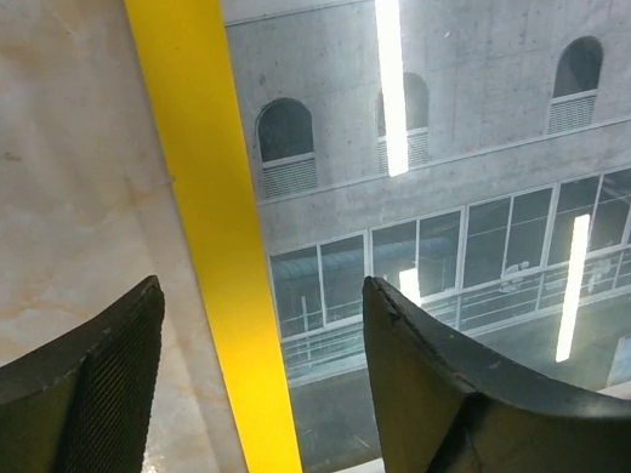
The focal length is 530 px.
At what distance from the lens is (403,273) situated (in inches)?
7.73

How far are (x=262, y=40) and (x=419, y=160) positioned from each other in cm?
6.4

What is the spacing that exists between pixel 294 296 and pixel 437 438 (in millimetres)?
104

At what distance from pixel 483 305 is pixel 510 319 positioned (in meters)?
0.018

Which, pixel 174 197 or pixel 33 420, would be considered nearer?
pixel 33 420

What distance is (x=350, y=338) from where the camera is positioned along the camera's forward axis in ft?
0.680

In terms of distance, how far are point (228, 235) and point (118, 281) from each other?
0.132 feet

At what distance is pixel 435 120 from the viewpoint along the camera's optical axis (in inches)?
6.59

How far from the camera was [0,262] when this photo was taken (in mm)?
151

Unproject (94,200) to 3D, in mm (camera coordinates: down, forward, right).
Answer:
(-11, 151, -66)

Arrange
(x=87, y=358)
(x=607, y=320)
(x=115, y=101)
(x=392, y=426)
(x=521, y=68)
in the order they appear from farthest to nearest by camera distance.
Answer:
(x=607, y=320), (x=521, y=68), (x=115, y=101), (x=392, y=426), (x=87, y=358)

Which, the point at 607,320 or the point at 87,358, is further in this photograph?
the point at 607,320

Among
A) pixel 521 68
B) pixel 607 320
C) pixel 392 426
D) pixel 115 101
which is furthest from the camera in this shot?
pixel 607 320

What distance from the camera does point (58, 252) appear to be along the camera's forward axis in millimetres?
156

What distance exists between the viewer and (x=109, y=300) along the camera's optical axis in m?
0.169

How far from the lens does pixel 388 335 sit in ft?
0.397

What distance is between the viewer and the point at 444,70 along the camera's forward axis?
6.30 inches

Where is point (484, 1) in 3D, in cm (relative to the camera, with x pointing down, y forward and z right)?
(-6.7, 15.3, 4.8)

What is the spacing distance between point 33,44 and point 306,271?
0.108 meters

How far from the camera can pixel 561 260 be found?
0.711ft

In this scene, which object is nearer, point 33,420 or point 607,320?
point 33,420

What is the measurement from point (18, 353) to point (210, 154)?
96mm

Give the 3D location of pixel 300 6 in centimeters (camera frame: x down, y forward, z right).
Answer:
(-6.2, 13.9, -0.4)
